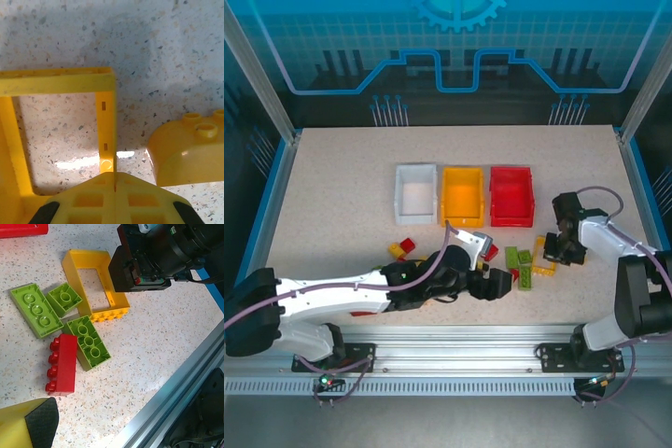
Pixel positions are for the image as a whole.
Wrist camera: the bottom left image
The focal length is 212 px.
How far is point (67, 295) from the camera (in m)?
0.270
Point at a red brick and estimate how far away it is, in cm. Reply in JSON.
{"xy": [63, 364], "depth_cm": 22.4}
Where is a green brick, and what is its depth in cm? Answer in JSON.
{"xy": [88, 342], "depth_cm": 27.0}
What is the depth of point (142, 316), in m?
0.363
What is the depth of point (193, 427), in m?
0.327
